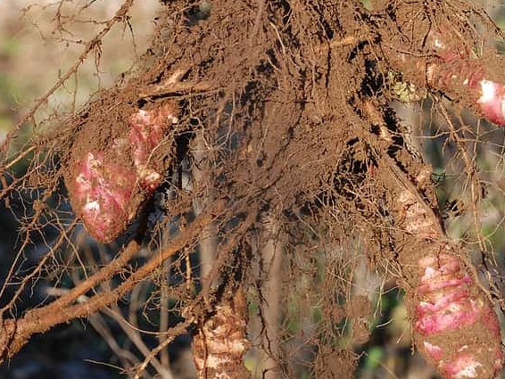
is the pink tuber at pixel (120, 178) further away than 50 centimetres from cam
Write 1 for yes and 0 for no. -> 1
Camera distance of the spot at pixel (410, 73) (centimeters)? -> It's 68.4 centimetres away.
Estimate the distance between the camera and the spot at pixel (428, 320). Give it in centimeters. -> 68.1 centimetres or so.
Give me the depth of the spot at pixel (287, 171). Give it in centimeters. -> 67.3 centimetres from the camera.
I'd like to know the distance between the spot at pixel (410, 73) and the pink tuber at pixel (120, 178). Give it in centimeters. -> The distance is about 14.7 centimetres.
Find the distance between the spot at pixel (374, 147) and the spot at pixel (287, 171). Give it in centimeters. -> Somewhere around 4.4 centimetres.
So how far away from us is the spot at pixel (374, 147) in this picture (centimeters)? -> 68.3 centimetres.
